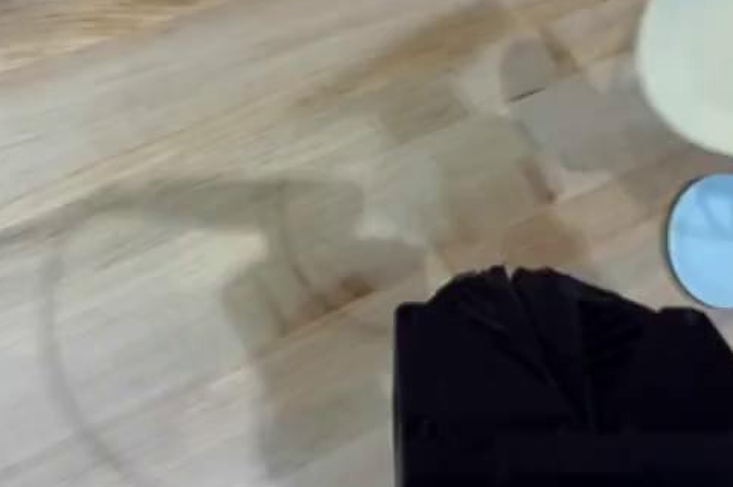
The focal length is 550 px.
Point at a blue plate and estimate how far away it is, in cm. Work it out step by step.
Pixel: (724, 241)
Edge pixels: (723, 174), (723, 308)
Size in pixels = 308 - 174 = 134 px
True size ≈ 11.5 cm
Depth = focal length * true size / size in pixels = 550 * 11.5 / 134 = 47.2 cm
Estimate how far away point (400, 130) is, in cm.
41.4
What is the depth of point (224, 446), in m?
0.378
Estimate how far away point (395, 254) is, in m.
0.410
